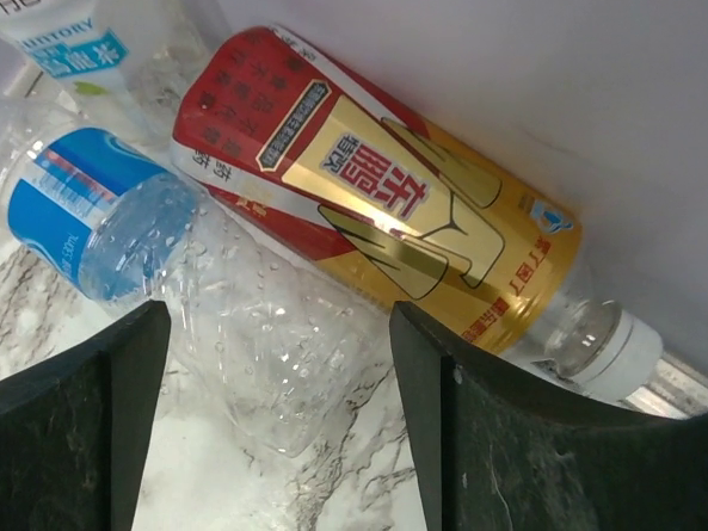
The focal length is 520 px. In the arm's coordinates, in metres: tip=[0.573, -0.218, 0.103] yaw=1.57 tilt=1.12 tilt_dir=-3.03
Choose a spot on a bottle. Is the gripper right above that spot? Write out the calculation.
Bottle: at (276, 333)
Where the gripper would land: (327, 330)
Gap right in the picture ≈ -0.023 m
Gap up in the picture ≈ -0.001 m
Picture right, in the arm's axes = (cos(yaw), sin(yaw)) = (cos(1.57), sin(1.57)) = (0.001, 1.000)
Picture up, in the arm's axes = (-sin(yaw), cos(yaw)) = (-1.000, 0.001)
Move = gap right * picture right + gap up * picture up = -0.023 * (0.001, 1.000) + (-0.001) * (-1.000, 0.001) = (0.001, -0.023) m
Goal = tip + move = (0.573, -0.218) + (0.001, -0.023) = (0.574, -0.241) m
Length of the move = sqrt(0.001^2 + (-0.023)^2) = 0.023 m
Lined up (within 0.02 m)? 0.023 >= 0.02, so no
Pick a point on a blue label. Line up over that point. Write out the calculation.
Blue label: at (66, 60)
Where the gripper would land: (327, 330)
Gap right in the picture ≈ -0.075 m
Gap up in the picture ≈ 0.091 m
Picture right, in the arm's axes = (cos(yaw), sin(yaw)) = (cos(1.57), sin(1.57)) = (0.001, 1.000)
Picture up, in the arm's axes = (-sin(yaw), cos(yaw)) = (-1.000, 0.001)
Move = gap right * picture right + gap up * picture up = -0.075 * (0.001, 1.000) + 0.091 * (-1.000, 0.001) = (-0.091, -0.075) m
Goal = tip + move = (0.573, -0.218) + (-0.091, -0.075) = (0.482, -0.293) m
Length of the move = sqrt((-0.091)^2 + (-0.075)^2) = 0.118 m
Already lined up (within 0.02 m)? 0.118 >= 0.02, so no
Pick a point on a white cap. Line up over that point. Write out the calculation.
White cap: at (614, 375)
Where the gripper would land: (327, 330)
Gap right in the picture ≈ 0.101 m
Gap up in the picture ≈ -0.020 m
Picture right, in the arm's axes = (cos(yaw), sin(yaw)) = (cos(1.57), sin(1.57)) = (0.001, 1.000)
Picture up, in the arm's axes = (-sin(yaw), cos(yaw)) = (-1.000, 0.001)
Move = gap right * picture right + gap up * picture up = 0.101 * (0.001, 1.000) + (-0.020) * (-1.000, 0.001) = (0.020, 0.101) m
Goal = tip + move = (0.573, -0.218) + (0.020, 0.101) = (0.593, -0.117) m
Length of the move = sqrt(0.020^2 + 0.101^2) = 0.103 m
Already lined up (within 0.02 m)? 0.103 >= 0.02, so no
